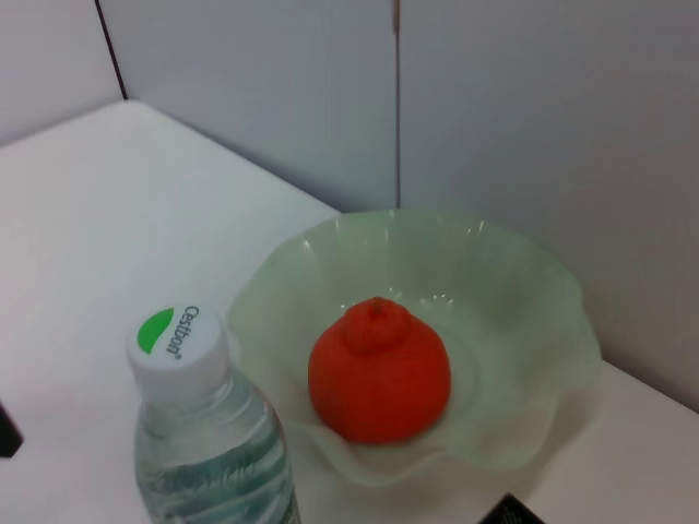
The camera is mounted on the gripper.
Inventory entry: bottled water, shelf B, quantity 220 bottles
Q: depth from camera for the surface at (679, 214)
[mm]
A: 373
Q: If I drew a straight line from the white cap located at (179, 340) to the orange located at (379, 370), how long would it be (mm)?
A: 157
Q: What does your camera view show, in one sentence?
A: It shows a clear bottle of liquid beside a scalloped pale green bowl with a red-orange, fruit-like object in it, on a white table against grey panels.
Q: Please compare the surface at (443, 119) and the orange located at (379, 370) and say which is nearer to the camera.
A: orange located at (379, 370)
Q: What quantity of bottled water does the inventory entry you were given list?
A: 220 bottles
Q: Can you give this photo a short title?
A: Red Fruit-Shaped Object and Water Bottle
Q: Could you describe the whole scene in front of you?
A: A pale green dish with a wavy rim sits on a white surface, holding a round red-orange object with a knob on top. A clear bottle with a white and green cap stands in front of it to the left. Plain grey panels rise behind them.
